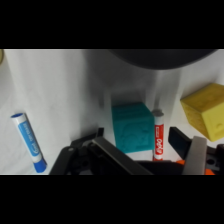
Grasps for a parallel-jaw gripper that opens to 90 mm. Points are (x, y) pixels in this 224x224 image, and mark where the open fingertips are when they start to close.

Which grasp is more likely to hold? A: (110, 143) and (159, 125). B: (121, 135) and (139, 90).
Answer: A

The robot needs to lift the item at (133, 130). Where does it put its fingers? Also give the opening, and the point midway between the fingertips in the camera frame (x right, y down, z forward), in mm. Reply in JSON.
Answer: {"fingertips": [[105, 131], [156, 120]], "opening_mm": 85, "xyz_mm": [30, 20, 198]}

